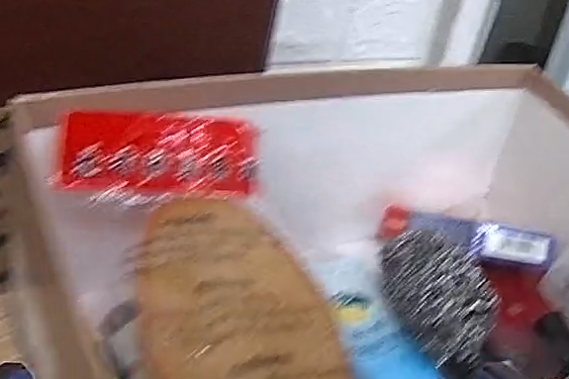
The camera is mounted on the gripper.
Quick check: is the red packet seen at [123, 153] less than 0.072 m wide?
A. No B. Yes
B

How should the cardboard box seen at [486, 141] be displaced, using the camera's left/right, up/down and forward/back directions, so that it sits where the red packet seen at [123, 153] is?
A. right: 0.196 m, down: 0.015 m and back: 0.119 m B. left: 0.196 m, down: 0.015 m and back: 0.119 m
B

